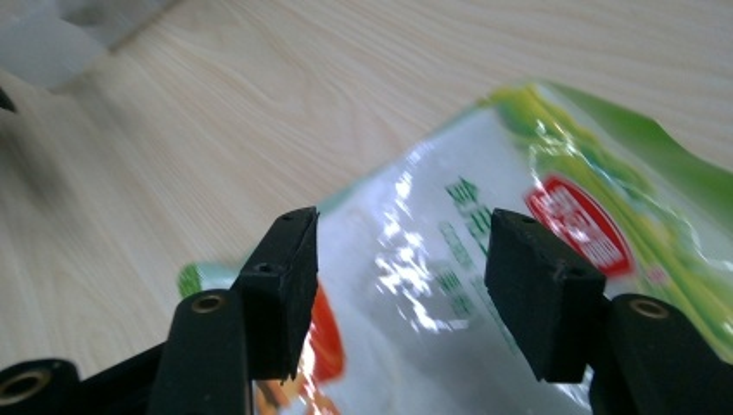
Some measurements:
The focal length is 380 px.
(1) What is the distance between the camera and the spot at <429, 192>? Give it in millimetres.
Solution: Somewhere near 136 mm.
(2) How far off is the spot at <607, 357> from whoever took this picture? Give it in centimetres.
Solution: Estimated at 7 cm.
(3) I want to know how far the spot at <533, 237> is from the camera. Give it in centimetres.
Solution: 8 cm or so.
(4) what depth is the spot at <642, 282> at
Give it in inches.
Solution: 5 in, roughly.
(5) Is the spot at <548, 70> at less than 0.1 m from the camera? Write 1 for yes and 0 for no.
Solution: 0
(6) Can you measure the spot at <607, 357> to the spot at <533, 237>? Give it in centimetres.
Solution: Somewhere around 3 cm.
